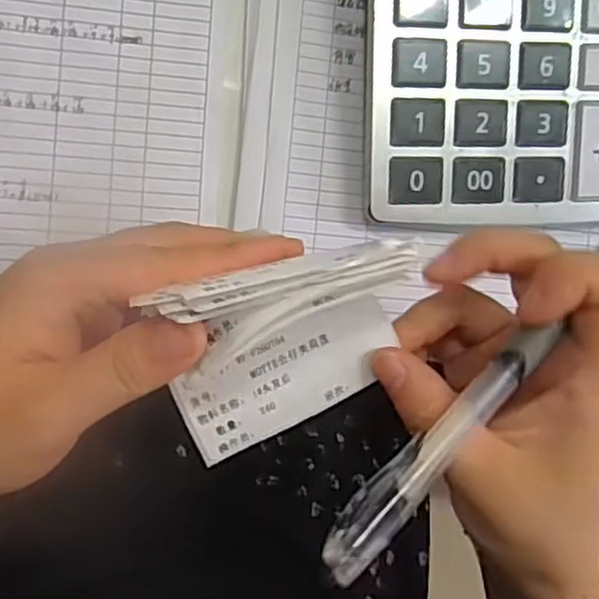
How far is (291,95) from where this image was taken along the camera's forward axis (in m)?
0.304

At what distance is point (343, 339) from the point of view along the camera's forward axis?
231 millimetres

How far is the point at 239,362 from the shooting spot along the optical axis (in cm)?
22.7

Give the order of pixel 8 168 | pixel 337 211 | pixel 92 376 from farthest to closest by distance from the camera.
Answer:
pixel 337 211, pixel 8 168, pixel 92 376

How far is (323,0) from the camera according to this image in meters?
0.302

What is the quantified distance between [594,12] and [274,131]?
0.152 m

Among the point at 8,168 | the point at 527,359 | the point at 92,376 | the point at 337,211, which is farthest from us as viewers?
the point at 337,211

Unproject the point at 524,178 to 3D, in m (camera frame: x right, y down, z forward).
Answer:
(0.101, -0.055, 0.312)

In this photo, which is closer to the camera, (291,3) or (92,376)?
(92,376)

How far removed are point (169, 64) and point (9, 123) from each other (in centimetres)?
7.3

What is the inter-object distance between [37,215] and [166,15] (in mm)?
104

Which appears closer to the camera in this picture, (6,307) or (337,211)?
(6,307)

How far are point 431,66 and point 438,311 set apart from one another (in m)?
0.115

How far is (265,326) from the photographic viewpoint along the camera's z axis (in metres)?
0.191

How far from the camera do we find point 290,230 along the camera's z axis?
31.0 cm

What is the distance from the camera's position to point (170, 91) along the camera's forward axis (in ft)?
0.972

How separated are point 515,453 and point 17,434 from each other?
0.144m

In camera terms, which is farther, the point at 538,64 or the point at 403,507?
the point at 538,64

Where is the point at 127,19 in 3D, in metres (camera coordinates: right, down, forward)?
(-0.075, -0.123, 0.289)

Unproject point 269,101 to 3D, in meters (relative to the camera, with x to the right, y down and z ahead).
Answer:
(-0.013, -0.089, 0.303)

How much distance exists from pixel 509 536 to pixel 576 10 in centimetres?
22.1

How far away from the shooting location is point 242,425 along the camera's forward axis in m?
0.228

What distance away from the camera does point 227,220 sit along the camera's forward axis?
0.305 meters
